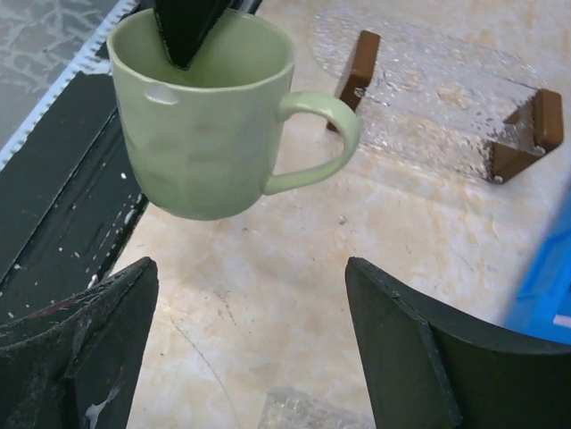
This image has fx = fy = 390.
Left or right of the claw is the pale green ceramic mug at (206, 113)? Left
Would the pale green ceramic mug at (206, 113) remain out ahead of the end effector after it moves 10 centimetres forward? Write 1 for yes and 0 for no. 0
